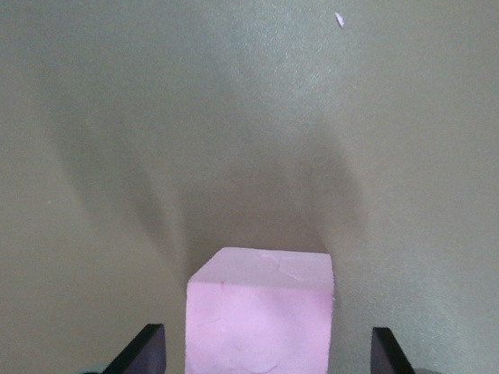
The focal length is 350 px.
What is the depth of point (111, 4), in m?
0.193
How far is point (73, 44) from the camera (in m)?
0.197
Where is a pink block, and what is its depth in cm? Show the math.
Location: (258, 319)
Opposite edges: (185, 326), (330, 336)
Span in pixels = sqrt((330 - 185)^2 + (336 - 326)^2) = 145 px
Physical span: about 6.3 cm
Depth = focal length * physical span / span in pixels = 350 * 6.3 / 145 = 15.2 cm
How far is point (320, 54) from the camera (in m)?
0.189
